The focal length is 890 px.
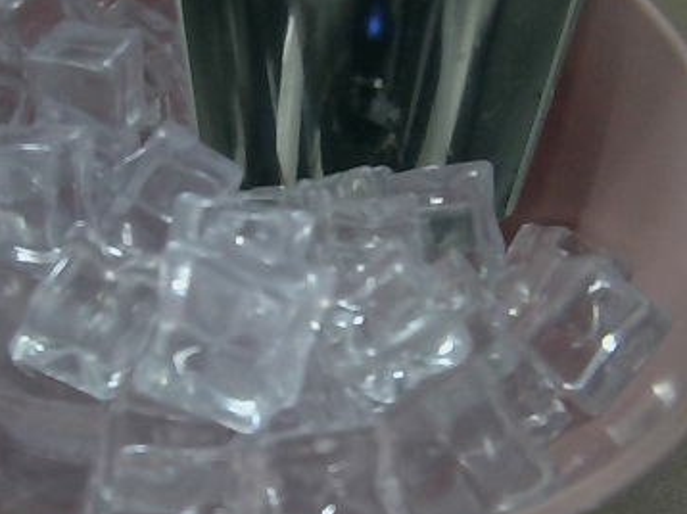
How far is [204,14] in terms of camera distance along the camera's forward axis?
0.204 meters

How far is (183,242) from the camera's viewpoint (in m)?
0.171

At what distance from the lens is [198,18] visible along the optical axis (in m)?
0.204

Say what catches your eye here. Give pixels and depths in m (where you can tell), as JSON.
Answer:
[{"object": "heaped ice", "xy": [202, 309]}, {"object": "scoop", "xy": [396, 4], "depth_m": 0.204}]

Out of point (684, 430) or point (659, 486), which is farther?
point (659, 486)

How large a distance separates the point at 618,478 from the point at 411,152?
3.50 inches

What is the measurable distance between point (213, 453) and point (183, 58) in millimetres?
102

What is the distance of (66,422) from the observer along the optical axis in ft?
0.475

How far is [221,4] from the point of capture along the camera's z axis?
8.00 inches

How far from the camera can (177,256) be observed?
6.56 inches

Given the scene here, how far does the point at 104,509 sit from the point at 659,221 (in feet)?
0.471

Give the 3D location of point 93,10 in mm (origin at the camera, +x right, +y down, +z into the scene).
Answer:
(-60, -59, 210)

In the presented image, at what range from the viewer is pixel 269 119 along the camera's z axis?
0.689 ft

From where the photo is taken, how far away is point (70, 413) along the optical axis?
146mm

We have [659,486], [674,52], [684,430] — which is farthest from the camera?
[659,486]

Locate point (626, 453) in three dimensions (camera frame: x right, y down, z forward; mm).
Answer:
(50, 35, 164)

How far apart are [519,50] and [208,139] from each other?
7.3 cm
